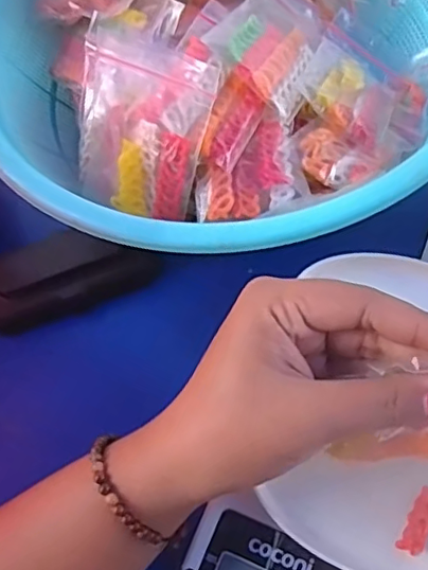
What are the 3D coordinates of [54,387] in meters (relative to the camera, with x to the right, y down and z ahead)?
(-0.097, 0.064, 0.387)

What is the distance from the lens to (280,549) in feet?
0.977

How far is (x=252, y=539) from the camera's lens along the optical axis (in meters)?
0.301

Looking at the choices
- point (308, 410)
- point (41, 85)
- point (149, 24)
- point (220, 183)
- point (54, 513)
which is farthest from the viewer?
point (41, 85)

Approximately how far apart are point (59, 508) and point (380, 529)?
5.72 inches

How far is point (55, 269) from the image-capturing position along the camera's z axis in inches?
15.19

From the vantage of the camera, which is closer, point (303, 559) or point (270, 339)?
point (270, 339)

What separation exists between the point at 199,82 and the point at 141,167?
0.055 m

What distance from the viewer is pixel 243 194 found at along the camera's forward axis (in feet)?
1.071

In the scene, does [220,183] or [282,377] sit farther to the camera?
[220,183]

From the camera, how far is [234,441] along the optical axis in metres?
0.230

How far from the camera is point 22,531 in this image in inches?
10.28

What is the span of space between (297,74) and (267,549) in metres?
0.256

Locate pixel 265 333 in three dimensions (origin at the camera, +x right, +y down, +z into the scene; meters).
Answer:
(0.020, 0.019, 0.235)

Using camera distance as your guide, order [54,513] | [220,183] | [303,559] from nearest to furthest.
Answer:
1. [54,513]
2. [303,559]
3. [220,183]

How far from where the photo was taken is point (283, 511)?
0.282 m

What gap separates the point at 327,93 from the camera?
34.6cm

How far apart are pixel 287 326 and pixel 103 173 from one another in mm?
162

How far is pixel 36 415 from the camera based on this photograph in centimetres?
38.2

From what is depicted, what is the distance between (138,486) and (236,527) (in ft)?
0.283

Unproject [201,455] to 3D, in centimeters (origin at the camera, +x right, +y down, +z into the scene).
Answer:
(-0.4, 6.6, 23.6)

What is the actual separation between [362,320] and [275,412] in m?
0.048

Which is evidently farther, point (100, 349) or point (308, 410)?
point (100, 349)
